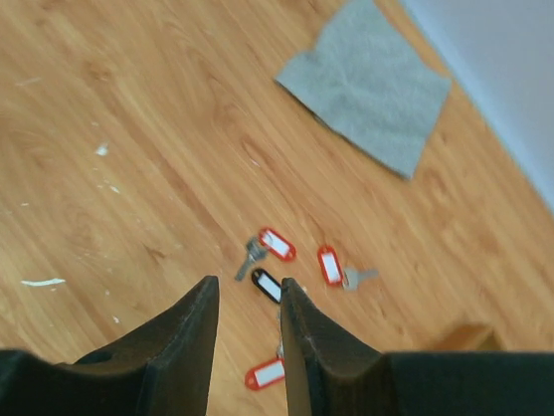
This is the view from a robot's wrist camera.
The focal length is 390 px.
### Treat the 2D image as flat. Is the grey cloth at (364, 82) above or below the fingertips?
The grey cloth at (364, 82) appears above the fingertips in the 2D image.

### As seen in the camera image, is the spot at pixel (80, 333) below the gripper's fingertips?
Yes.

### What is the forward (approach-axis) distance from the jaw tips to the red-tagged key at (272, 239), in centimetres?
The red-tagged key at (272, 239) is 18.8 cm ahead.

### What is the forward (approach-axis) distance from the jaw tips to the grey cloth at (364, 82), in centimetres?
The grey cloth at (364, 82) is 38.1 cm ahead.

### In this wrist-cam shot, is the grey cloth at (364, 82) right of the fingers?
Yes

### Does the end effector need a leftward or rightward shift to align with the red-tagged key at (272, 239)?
Right, no doubt.

